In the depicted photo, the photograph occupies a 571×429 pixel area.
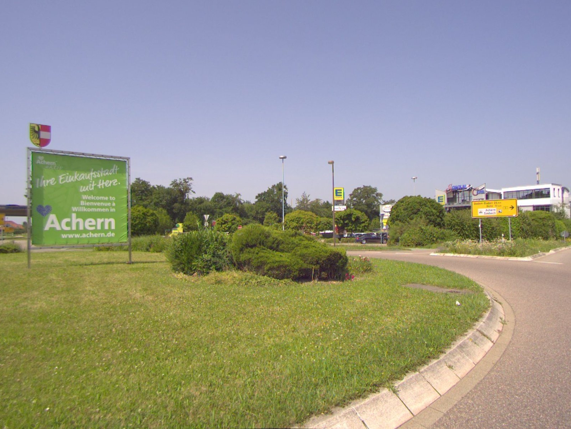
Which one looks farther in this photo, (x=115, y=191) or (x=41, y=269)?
(x=115, y=191)

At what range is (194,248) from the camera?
9737 millimetres

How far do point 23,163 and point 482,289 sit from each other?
12.0m

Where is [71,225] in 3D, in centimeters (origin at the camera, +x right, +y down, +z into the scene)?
(-627, 31, 1019)

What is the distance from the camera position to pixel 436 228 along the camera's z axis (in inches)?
1413

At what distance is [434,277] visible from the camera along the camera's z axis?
926 centimetres

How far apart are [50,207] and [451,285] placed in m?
10.8

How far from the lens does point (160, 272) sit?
8907mm

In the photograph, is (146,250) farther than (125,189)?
Yes

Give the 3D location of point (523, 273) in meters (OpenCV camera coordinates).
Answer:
(8.00, 1.90, 11.97)

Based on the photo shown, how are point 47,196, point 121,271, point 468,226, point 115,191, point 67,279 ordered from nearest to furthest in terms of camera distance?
point 67,279
point 121,271
point 47,196
point 115,191
point 468,226

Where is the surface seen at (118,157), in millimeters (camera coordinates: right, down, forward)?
(-5309, -1726, 11083)

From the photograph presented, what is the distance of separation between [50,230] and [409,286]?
9687mm

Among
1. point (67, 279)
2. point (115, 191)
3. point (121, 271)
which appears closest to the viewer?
point (67, 279)

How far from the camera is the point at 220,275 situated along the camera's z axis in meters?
8.39

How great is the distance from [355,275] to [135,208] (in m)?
46.4

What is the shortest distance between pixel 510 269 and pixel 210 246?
1063 centimetres

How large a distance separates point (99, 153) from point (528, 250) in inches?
939

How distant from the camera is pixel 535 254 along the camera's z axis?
69.7 feet

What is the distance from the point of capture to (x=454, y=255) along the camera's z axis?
808 inches

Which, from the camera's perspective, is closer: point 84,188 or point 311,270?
point 311,270

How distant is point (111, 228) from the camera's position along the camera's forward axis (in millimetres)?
10885

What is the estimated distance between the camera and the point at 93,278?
7816mm
